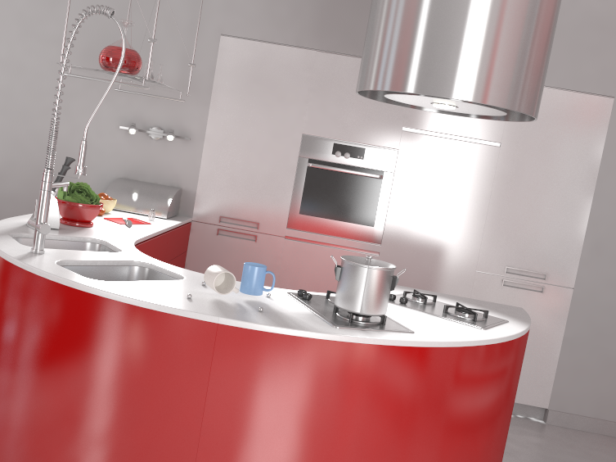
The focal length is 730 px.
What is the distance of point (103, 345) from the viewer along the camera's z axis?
2251mm

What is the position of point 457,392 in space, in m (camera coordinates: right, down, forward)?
(0.50, 0.54, 2.47)

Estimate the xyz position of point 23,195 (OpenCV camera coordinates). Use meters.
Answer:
(-1.83, -0.23, 4.61)

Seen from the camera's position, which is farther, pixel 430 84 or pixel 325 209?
pixel 325 209

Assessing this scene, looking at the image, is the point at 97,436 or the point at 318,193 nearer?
the point at 97,436

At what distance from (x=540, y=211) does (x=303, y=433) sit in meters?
2.75

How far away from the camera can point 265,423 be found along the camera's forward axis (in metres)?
2.21

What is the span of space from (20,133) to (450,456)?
11.2ft

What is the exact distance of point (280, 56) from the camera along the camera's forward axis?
445cm

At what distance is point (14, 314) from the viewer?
2.46 m

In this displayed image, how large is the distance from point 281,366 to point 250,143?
2517 mm

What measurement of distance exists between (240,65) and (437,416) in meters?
2.74

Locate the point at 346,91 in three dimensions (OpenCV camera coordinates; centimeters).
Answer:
(23, -86, 445)

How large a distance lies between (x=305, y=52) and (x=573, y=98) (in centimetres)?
163

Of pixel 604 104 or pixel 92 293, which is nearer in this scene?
pixel 92 293

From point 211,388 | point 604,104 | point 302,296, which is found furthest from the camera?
point 604,104

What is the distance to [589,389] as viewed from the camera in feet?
15.0

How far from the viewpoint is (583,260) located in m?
4.48

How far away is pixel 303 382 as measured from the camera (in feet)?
7.26

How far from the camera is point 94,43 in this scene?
14.7ft

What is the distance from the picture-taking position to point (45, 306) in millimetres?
2356

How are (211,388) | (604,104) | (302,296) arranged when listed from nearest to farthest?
(211,388) < (302,296) < (604,104)

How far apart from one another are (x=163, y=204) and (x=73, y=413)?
2118mm
